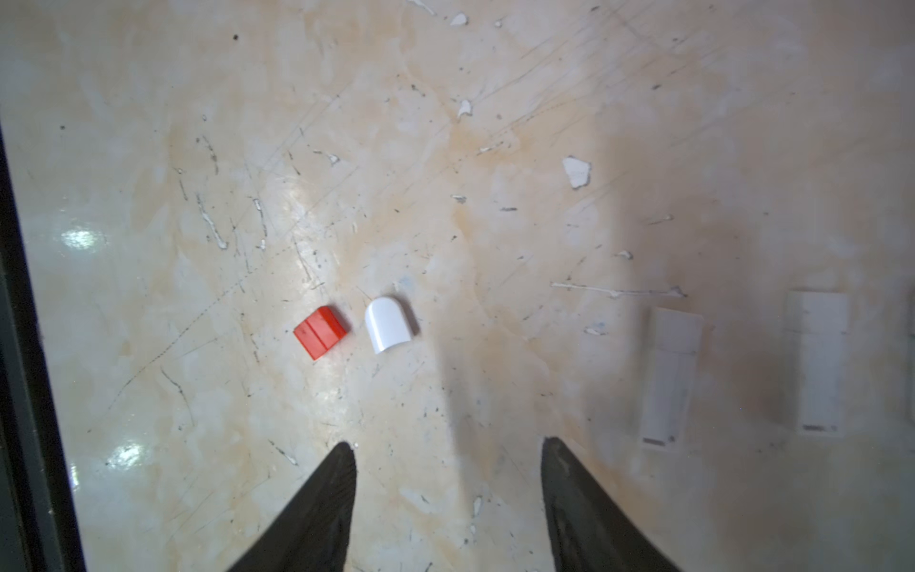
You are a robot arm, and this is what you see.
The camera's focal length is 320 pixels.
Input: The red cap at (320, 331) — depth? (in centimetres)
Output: 14.0
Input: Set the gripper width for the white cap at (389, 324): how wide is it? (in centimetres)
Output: 1.8
